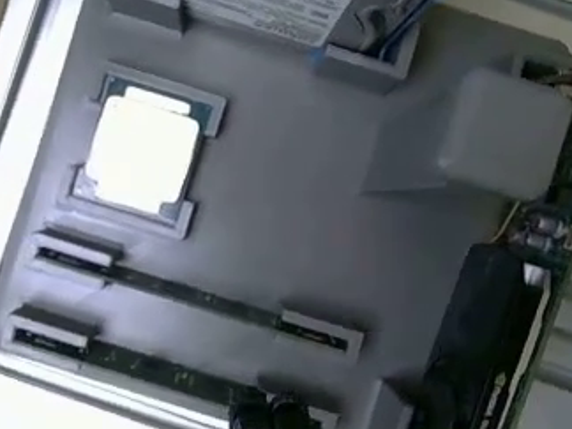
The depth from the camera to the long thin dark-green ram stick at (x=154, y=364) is 30 centimeters.
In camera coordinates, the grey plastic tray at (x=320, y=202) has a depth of 31 centimeters.
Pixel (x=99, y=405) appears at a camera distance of 31 centimeters.
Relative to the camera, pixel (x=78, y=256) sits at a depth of 28 centimeters.
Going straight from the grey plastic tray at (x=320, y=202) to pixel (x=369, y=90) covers 5 centimeters.
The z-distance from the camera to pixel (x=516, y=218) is 27 centimeters.
